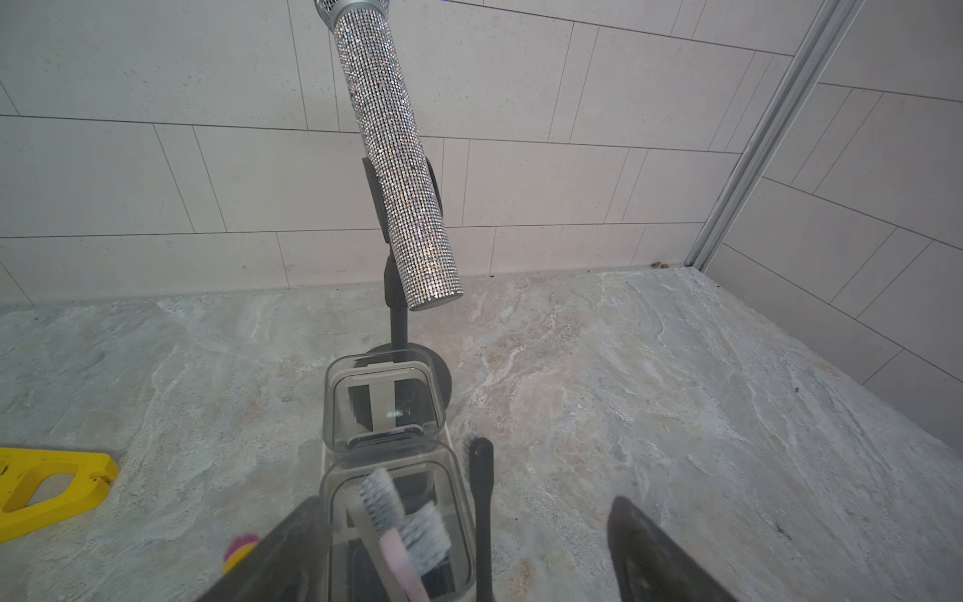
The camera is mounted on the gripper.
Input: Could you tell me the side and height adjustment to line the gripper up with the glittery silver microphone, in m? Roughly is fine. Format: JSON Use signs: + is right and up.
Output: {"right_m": -0.06, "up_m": 0.10}
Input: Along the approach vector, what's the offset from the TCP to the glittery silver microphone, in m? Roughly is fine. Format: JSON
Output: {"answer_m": 0.18}
